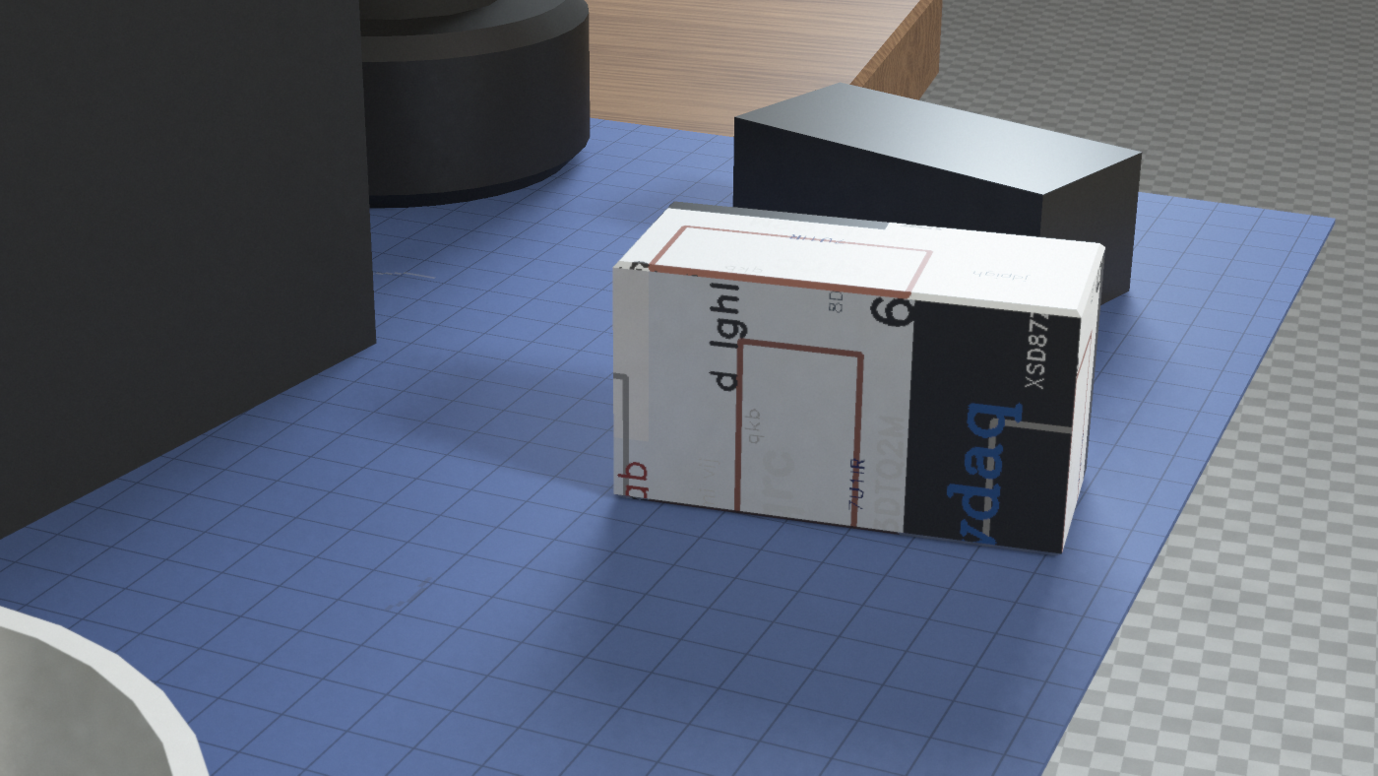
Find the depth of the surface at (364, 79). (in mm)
about 434mm
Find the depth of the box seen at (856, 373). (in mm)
about 310mm
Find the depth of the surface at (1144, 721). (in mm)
about 1684mm
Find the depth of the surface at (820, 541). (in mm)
about 317mm
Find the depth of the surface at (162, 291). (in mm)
about 334mm
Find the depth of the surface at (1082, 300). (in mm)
about 302mm
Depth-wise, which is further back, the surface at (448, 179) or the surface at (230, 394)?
the surface at (448, 179)
